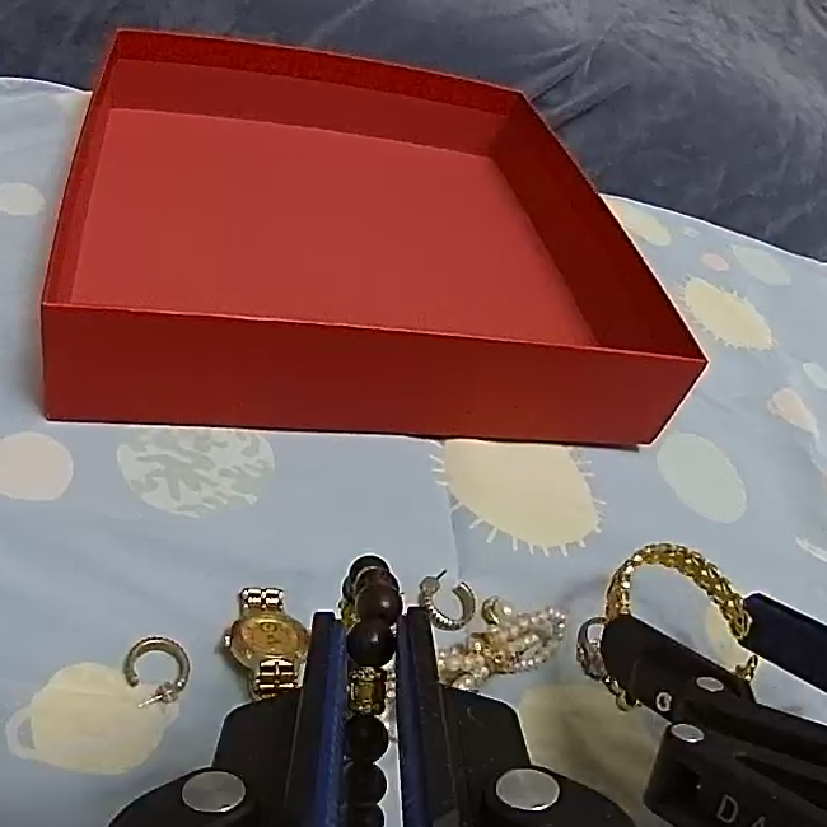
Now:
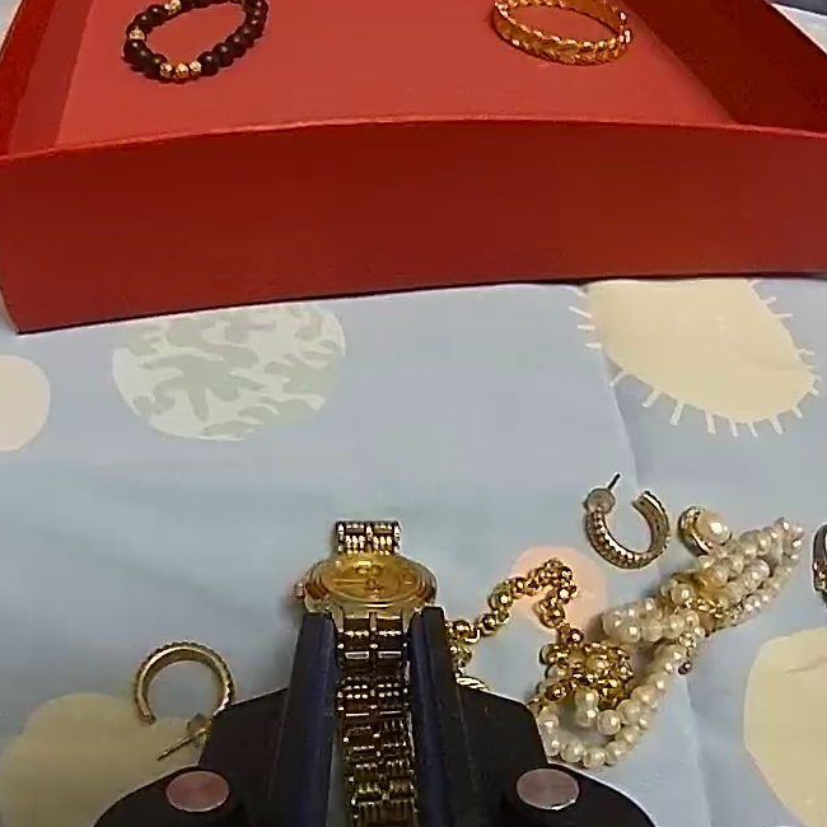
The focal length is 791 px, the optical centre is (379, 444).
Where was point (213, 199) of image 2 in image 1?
[204, 356]
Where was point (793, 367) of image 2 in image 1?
[586, 510]
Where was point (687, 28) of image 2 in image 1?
[563, 239]
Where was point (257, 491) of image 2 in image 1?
[210, 551]
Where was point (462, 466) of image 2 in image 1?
[342, 552]
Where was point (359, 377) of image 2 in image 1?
[281, 486]
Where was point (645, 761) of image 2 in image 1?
hidden
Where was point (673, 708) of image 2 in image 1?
hidden
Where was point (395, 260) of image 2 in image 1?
[314, 410]
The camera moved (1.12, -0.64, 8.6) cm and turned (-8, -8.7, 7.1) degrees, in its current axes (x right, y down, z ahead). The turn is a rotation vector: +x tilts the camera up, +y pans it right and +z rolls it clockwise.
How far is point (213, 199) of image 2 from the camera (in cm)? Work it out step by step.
Same point in image 1: (204, 356)
Lens distortion: too large to triangulate
Estimated depth ≈ 15.3 cm
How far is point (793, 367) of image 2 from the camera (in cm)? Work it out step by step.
Same point in image 1: (586, 510)
Lens distortion: too large to triangulate
Estimated depth ≈ 18.8 cm
